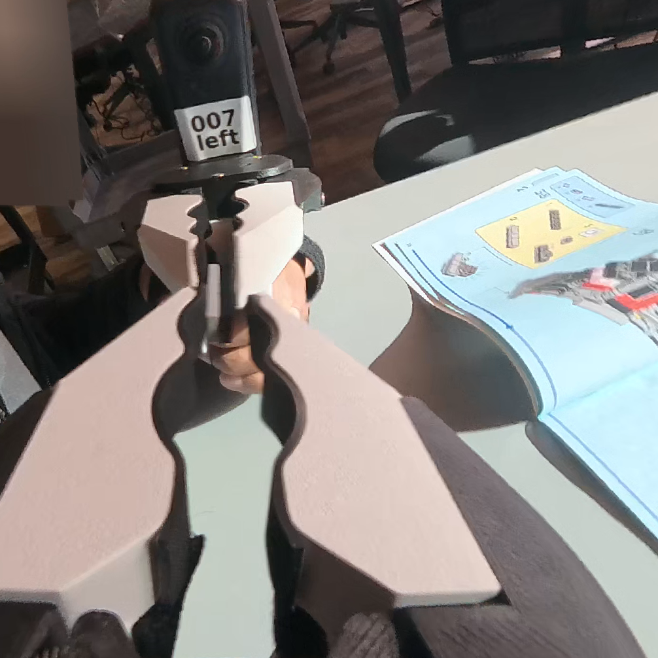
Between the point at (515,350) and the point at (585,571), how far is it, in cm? About 18.6 cm.
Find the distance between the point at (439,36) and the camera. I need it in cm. About 302.7 cm.
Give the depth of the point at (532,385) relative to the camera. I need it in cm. About 24.9 cm.
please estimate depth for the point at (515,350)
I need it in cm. About 25.3 cm.
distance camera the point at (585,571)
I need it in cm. About 7.4 cm.
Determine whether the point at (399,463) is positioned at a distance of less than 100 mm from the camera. Yep.
